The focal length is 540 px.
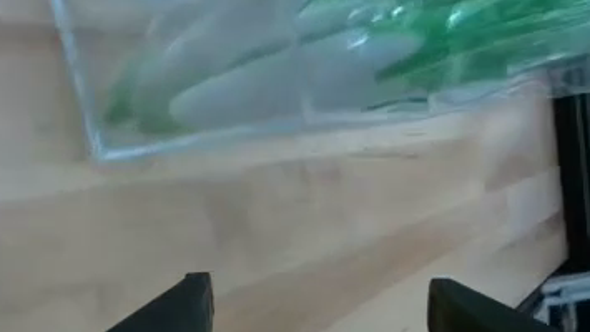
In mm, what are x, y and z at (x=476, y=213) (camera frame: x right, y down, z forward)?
(125, 33, 377)

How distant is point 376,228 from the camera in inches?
10.73

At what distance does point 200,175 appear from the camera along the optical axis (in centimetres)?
18.6

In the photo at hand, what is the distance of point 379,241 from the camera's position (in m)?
0.274

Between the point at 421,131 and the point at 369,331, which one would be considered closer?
the point at 369,331

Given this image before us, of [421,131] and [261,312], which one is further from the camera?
[421,131]

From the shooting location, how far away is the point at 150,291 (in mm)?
165

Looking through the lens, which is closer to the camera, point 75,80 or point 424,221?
point 75,80

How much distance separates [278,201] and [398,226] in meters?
0.097

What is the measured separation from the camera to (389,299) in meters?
0.277

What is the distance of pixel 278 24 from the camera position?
123 mm

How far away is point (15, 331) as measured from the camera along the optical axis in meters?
0.133

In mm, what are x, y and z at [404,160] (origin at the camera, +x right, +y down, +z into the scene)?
(60, -3, 302)

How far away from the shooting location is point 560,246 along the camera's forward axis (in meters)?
0.547

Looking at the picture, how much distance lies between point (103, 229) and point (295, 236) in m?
0.088

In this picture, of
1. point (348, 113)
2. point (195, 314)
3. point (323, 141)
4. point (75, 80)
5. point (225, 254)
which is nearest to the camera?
point (195, 314)

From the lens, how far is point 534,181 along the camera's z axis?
1.612 feet

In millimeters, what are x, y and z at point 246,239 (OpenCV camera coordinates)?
(-18, 28, 201)

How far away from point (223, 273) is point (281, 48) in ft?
0.314

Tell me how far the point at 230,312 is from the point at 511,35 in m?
0.129

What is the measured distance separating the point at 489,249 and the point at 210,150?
271 mm

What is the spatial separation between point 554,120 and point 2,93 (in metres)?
0.540

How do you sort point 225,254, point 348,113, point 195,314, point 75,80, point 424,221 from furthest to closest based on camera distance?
point 424,221, point 225,254, point 75,80, point 348,113, point 195,314
